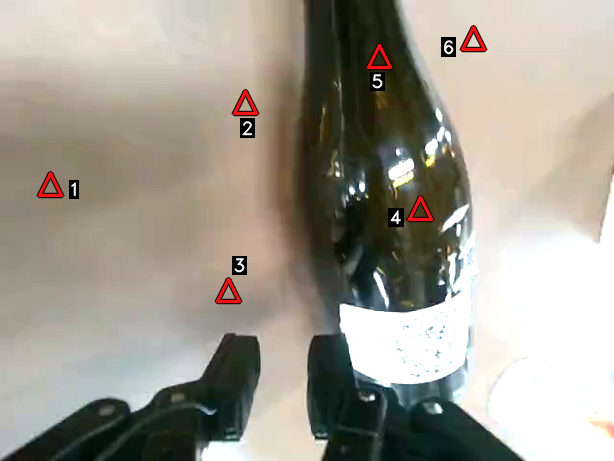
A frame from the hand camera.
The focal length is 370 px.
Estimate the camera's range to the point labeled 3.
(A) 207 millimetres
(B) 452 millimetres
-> A
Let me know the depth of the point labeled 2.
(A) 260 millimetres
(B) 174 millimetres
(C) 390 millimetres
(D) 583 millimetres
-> B
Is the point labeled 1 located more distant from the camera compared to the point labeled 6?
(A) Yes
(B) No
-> B
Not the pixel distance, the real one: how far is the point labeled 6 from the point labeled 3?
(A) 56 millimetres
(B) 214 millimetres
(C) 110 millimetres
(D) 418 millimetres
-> B
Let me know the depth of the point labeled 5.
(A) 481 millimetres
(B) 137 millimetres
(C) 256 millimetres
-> B
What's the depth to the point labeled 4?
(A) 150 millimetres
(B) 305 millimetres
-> A
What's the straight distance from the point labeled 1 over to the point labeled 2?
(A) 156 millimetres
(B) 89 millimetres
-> B
